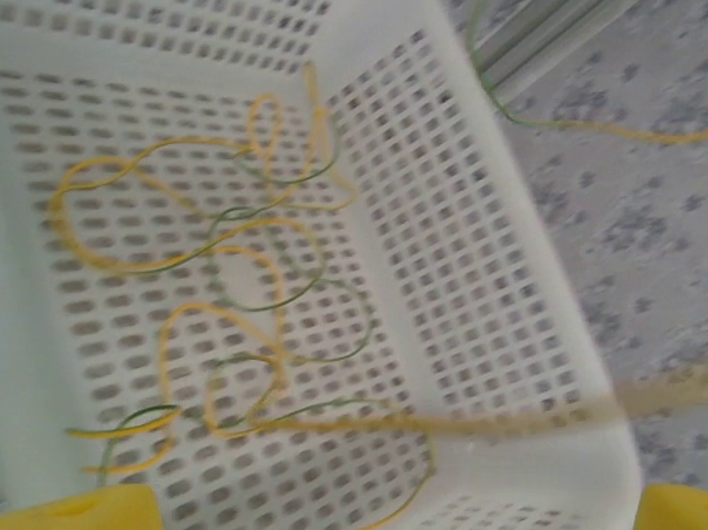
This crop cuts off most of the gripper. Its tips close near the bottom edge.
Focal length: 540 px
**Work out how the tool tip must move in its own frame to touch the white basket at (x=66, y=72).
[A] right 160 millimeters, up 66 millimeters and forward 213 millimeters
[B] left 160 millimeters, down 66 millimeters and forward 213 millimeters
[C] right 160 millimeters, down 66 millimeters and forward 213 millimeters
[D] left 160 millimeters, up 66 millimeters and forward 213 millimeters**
[D]

